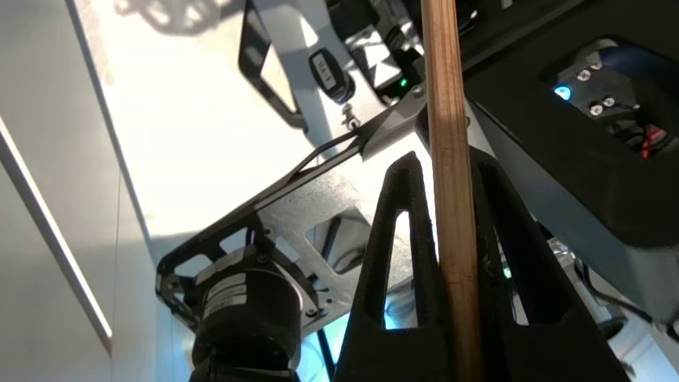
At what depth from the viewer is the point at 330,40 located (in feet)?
2.112

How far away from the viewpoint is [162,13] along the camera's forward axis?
31.72 inches

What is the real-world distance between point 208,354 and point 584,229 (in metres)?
0.286

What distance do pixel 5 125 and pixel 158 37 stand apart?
0.422 m

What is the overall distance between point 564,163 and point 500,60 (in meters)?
0.155

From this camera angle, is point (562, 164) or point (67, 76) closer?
point (562, 164)

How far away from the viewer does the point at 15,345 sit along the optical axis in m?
0.412

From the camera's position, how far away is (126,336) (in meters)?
0.799

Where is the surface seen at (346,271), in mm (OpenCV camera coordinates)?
(7, 76, 485)

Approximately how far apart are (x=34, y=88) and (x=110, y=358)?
13.58 inches

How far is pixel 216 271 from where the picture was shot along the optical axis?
0.455m

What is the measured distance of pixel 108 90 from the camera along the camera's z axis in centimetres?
87.6

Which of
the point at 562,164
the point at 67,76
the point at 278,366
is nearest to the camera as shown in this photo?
the point at 562,164

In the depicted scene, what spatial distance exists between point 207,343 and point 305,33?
1.278ft

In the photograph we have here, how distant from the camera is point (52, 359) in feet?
1.588

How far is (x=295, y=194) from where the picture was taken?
0.441 metres

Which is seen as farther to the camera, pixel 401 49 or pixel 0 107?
pixel 401 49

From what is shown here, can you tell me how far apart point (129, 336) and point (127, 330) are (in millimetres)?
13

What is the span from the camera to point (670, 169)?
0.753 feet

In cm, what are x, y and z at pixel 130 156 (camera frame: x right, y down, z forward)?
(-38.3, -6.4, 98.9)

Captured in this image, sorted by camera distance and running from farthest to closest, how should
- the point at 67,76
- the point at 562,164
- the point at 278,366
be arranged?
the point at 67,76, the point at 278,366, the point at 562,164

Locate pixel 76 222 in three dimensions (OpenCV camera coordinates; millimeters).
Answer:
(-305, 37, 632)

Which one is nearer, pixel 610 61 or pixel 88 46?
pixel 610 61
